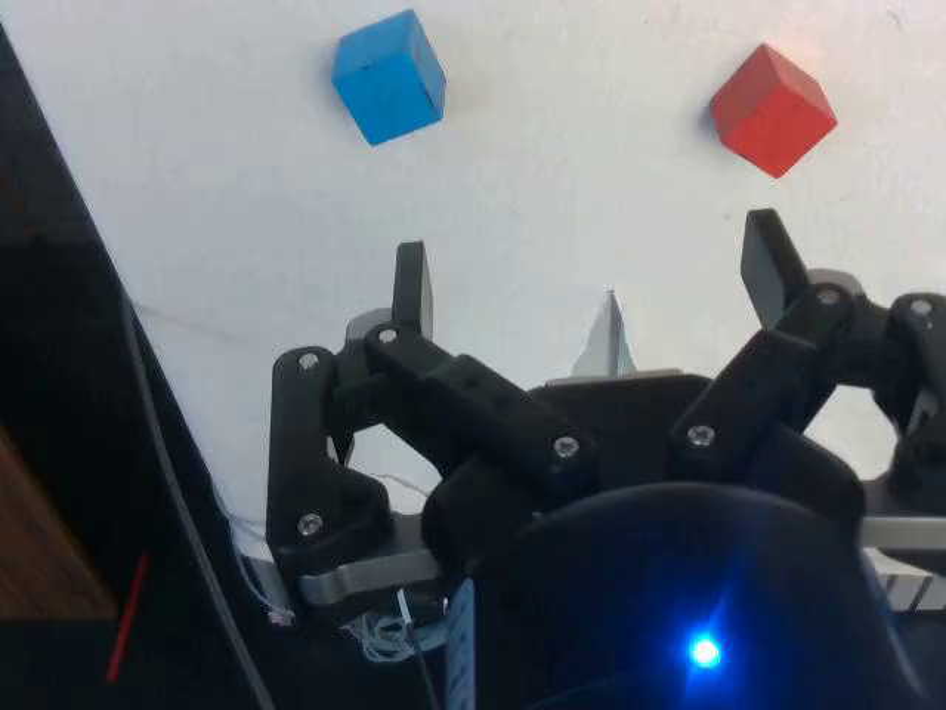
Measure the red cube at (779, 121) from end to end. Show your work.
Physical size ≈ 6.5 cm
Opposite edges: (733, 75), (807, 150)
Size in pixels = √((807 − 733)² + (150 − 75)²) = 105 px
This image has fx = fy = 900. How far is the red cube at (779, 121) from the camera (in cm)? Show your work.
Distance = focal length × physical size ÷ size in pixels = 900 × 6.5 ÷ 105 = 55.7 cm
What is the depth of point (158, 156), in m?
0.617
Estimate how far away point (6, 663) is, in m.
1.096
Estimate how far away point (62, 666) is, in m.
1.089
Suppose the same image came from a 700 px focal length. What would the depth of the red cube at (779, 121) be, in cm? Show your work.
Distance = focal length × physical size ÷ size in pixels = 700 × 6.5 ÷ 105 = 43.3 cm
